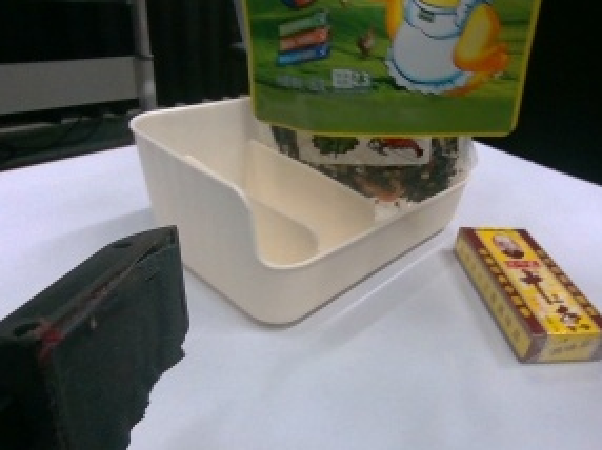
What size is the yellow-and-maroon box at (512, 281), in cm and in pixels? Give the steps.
Actual span ~ 12.5 cm
Edges: (465, 227), (581, 361)
Apparent span = sqrt((581 - 465)**2 + (361 - 227)**2) = 177 px
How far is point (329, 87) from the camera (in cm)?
25.2
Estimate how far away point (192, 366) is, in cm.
23.7
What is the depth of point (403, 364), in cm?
25.9
